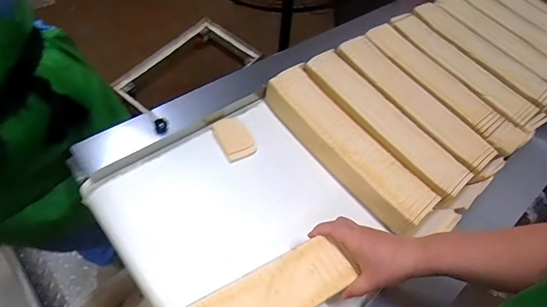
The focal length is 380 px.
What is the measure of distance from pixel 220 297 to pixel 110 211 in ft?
0.724

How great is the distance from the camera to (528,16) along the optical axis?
0.919 meters

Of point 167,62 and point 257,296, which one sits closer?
point 257,296

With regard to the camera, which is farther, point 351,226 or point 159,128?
point 159,128

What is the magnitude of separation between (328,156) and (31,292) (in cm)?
109.4

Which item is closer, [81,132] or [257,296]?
[257,296]

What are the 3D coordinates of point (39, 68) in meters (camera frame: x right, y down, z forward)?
(-0.351, -0.128, 0.566)

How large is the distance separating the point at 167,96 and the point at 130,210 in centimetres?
169.4

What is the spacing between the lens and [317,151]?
663 millimetres

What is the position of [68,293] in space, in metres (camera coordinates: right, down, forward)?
(-0.676, 0.463, 1.243)

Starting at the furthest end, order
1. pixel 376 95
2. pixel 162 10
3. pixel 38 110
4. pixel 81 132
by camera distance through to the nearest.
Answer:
1. pixel 162 10
2. pixel 376 95
3. pixel 81 132
4. pixel 38 110

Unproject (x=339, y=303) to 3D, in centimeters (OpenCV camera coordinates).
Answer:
(9.3, 21.2, 53.1)

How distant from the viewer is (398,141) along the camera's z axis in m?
0.659

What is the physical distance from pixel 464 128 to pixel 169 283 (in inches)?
22.63

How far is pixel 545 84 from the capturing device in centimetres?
78.2

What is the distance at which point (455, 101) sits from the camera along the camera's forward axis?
0.717m

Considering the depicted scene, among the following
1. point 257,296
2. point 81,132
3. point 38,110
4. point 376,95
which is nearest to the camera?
point 257,296

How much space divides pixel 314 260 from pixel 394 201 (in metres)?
0.172

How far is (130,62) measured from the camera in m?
2.726

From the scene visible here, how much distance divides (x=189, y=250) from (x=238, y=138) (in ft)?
0.668

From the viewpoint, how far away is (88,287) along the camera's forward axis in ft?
4.118

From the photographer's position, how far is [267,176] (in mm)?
651

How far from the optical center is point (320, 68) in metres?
0.725
